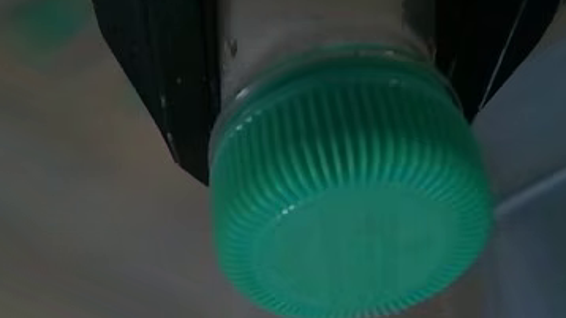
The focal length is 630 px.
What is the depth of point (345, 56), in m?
0.066
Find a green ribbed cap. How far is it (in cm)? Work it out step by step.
Position in the image: (353, 203)
Opposite edges: (213, 208), (481, 163)
Size in pixels = sqrt((481 - 213)^2 + (208 - 163)^2) = 272 px
Actual size ≈ 2.9 cm
Distance from the camera = focal length * actual size / size in pixels = 630 * 2.9 / 272 = 6.7 cm
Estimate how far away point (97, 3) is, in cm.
7.1
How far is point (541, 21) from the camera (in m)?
0.071
